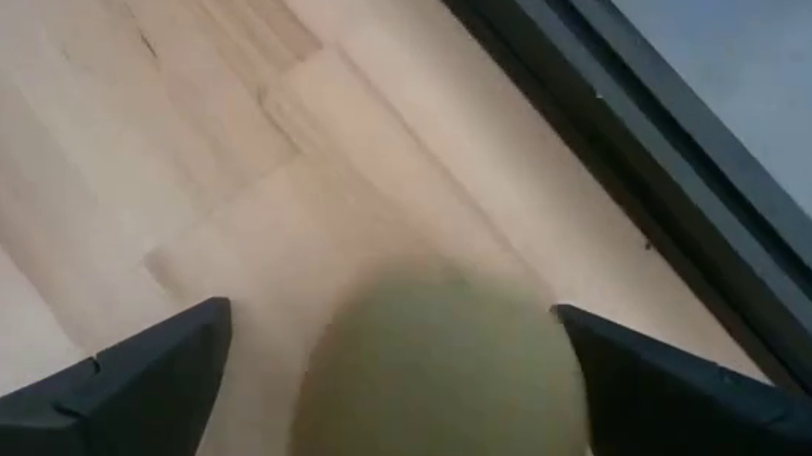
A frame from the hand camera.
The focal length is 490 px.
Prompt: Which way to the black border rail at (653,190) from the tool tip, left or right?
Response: Right

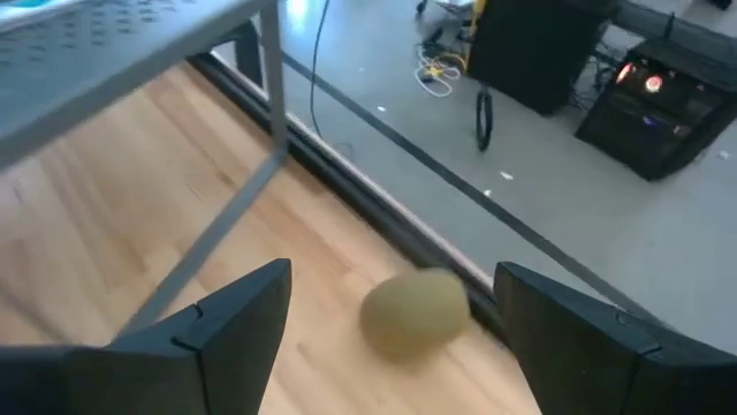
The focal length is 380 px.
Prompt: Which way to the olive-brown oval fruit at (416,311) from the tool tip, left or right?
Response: Right

